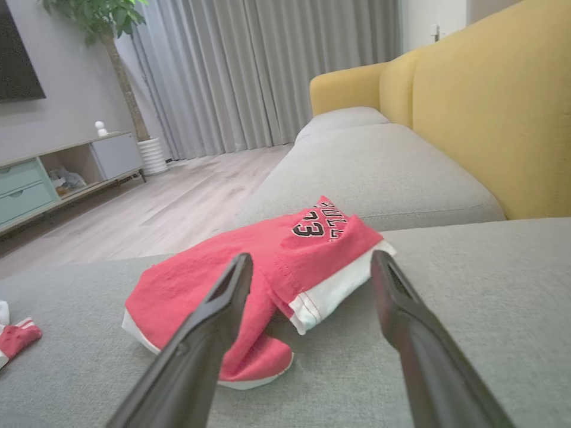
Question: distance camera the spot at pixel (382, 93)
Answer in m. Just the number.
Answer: 2.26

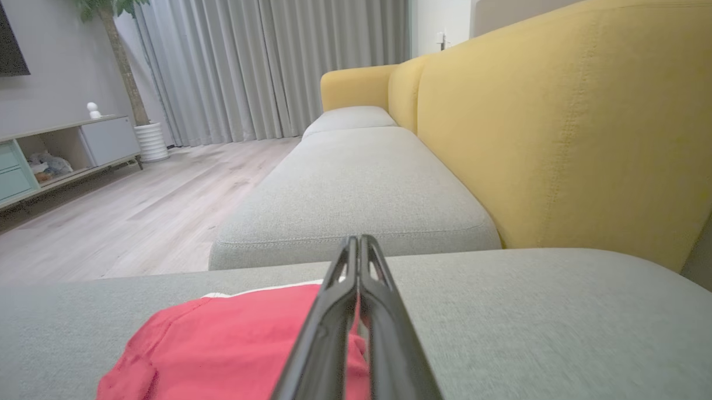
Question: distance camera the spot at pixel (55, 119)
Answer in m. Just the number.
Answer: 2.19

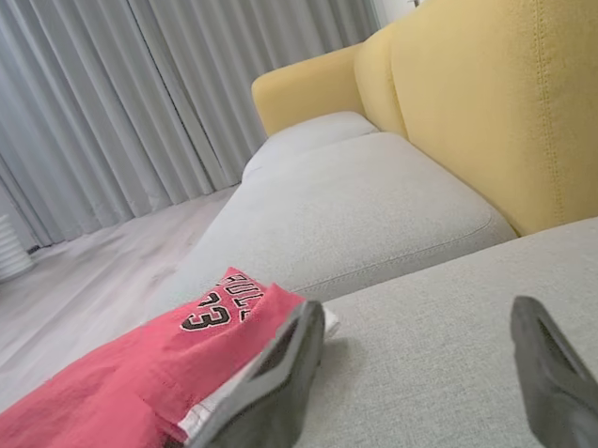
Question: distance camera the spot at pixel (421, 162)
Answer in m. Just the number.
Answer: 0.96

